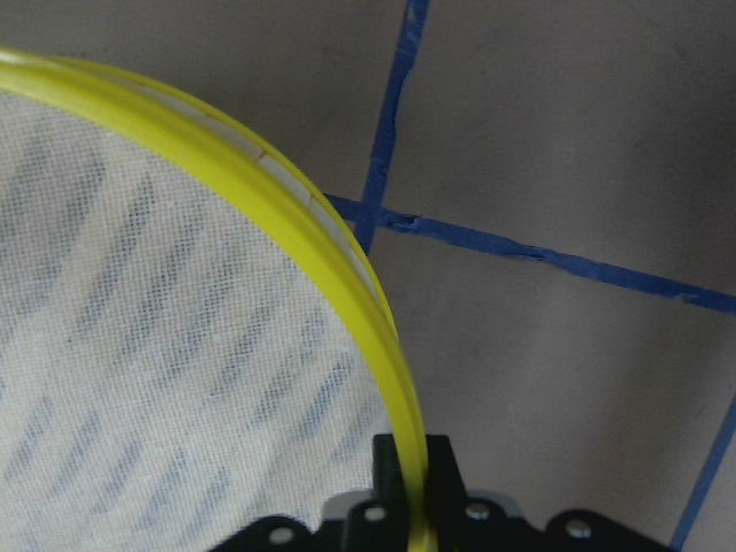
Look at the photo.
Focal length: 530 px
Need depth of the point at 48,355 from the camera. 16.3 cm
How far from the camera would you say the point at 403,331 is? 27.8 cm
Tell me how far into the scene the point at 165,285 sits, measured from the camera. 15.5 cm
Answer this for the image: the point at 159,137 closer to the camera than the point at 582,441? yes
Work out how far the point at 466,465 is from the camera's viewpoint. 30.0 cm
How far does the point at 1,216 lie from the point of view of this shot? 14.7 cm
